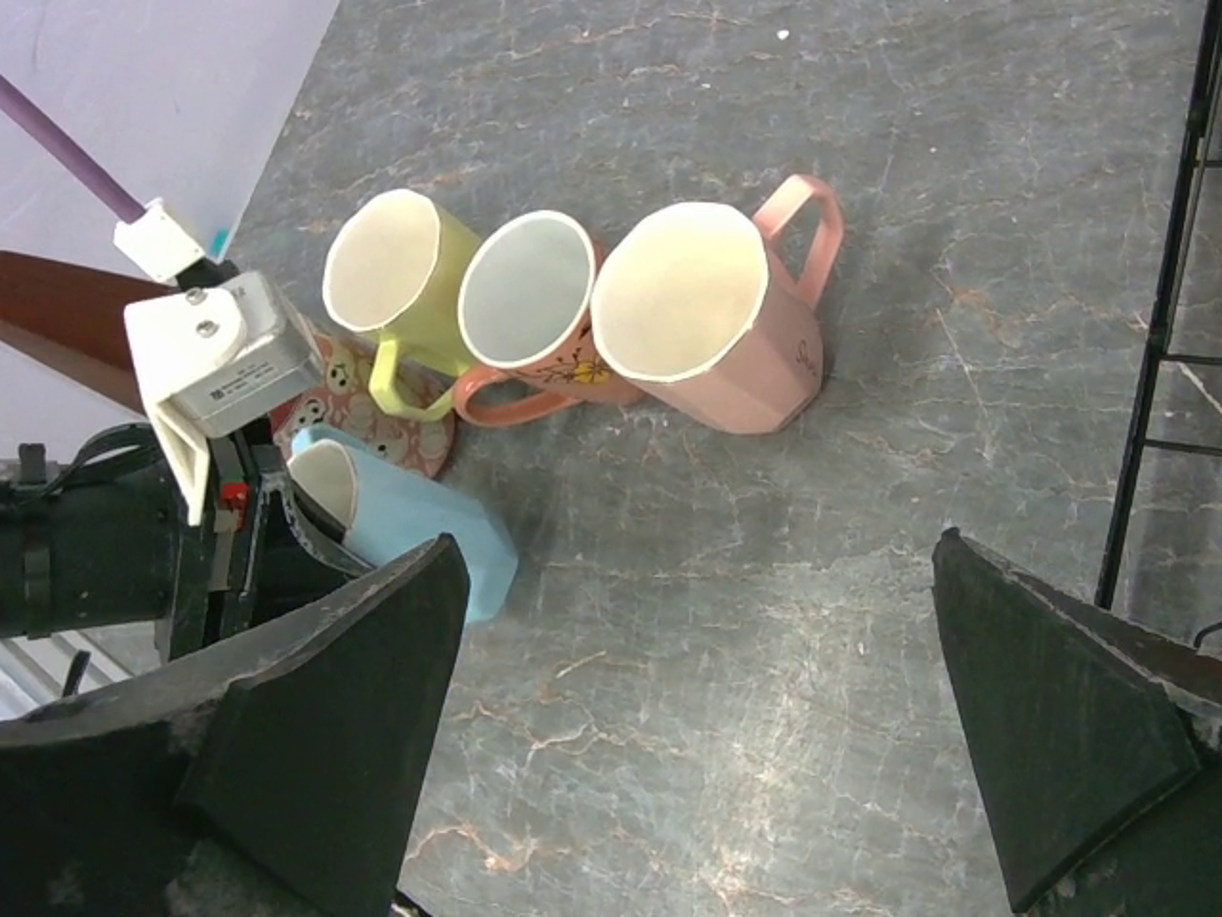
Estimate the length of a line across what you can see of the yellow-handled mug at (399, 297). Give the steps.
Real span ≈ 12.1 cm
Opposite edges: (394, 416), (405, 189)
Span in pixels = √((405 - 394)² + (416 - 189)²) = 227 px
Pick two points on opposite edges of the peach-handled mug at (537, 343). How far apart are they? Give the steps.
Real span ≈ 10.7 cm
Opposite edges: (516, 219), (550, 411)
Span in pixels = √((550 - 516)² + (411 - 219)²) = 195 px
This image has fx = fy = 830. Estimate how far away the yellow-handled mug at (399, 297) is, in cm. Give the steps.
Depth = focal length · real span / span in pixels = 830 · 12.1 / 227 = 44.2 cm
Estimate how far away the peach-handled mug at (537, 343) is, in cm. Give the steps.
Depth = focal length · real span / span in pixels = 830 · 10.7 / 195 = 45.5 cm
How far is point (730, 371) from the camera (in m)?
0.34
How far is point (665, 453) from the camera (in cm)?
46.1
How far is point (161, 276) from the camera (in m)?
0.26
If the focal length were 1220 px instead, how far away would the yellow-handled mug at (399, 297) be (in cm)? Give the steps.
Depth = focal length · real span / span in pixels = 1220 · 12.1 / 227 = 65.0 cm
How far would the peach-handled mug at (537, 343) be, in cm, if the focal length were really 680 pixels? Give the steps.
Depth = focal length · real span / span in pixels = 680 · 10.7 / 195 = 37.3 cm
